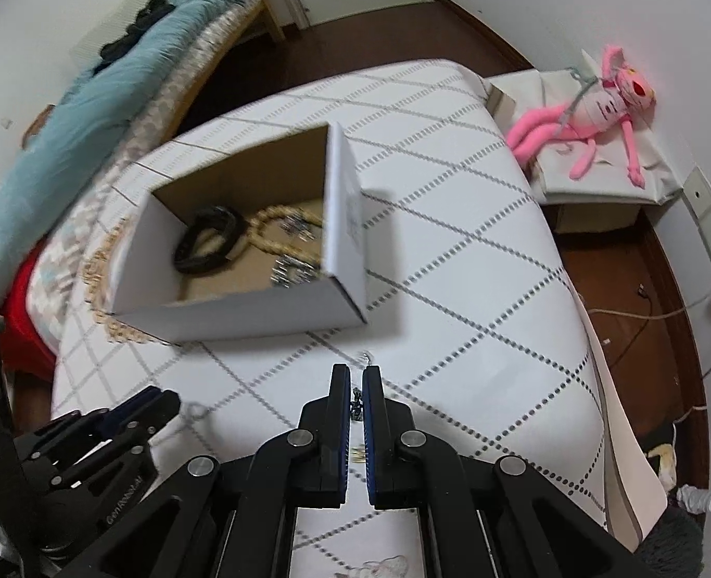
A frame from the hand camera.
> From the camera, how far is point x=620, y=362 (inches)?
It's about 19.4 inches away.
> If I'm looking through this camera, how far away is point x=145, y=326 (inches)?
About 8.0 inches.
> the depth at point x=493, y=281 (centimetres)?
About 19.6 centimetres.
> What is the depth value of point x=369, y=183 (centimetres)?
25.9 centimetres.
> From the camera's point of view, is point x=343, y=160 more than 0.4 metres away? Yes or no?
No
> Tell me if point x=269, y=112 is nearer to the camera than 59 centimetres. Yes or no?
Yes
